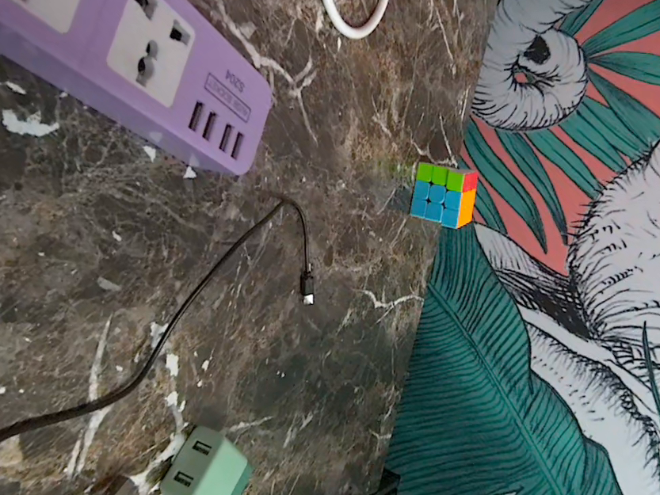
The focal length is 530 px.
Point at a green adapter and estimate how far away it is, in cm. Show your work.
Position in the image: (207, 474)
Opposite edges: (173, 457), (243, 494)
Size in pixels = sqrt((243 - 173)^2 + (494 - 457)^2) = 79 px
Real size ≈ 4.9 cm
Depth = focal length * real size / size in pixels = 530 * 4.9 / 79 = 32.9 cm
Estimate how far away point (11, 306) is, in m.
0.209
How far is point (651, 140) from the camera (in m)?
0.723
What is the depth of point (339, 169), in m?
0.428
